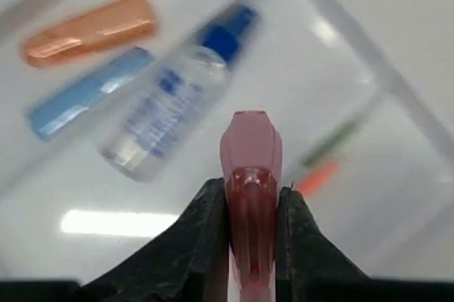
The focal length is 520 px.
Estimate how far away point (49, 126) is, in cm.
31.4
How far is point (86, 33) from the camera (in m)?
0.325
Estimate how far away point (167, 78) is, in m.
0.327
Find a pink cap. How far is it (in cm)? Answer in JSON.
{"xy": [252, 142], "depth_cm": 13.4}
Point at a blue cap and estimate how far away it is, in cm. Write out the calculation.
Location: (225, 32)
Edges: (215, 52), (245, 7)
Apparent size = sqrt((245 - 215)^2 + (52 - 7)^2) = 54 px
Physical size ≈ 3.5 cm
Depth = focal length * physical size / apparent size = 520 * 3.5 / 54 = 33.7 cm
